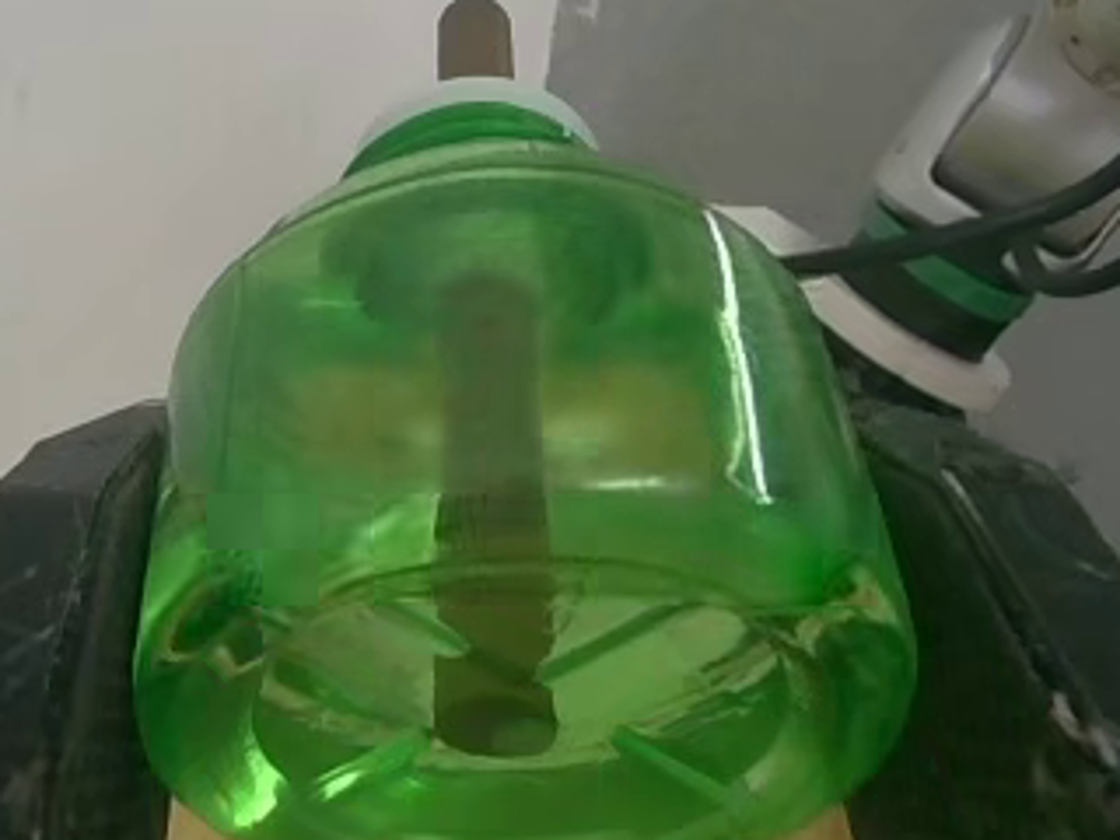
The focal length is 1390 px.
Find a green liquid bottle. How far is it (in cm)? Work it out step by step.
Location: (526, 607)
Opposite edges: (166, 488), (869, 488)
Size in pixels = 869 - 166 = 703 px
True size: about 3.9 cm
Depth = focal length * true size / size in pixels = 1390 * 3.9 / 703 = 7.7 cm
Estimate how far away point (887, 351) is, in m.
0.326
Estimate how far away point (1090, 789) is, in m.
0.060
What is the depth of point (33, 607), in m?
0.069
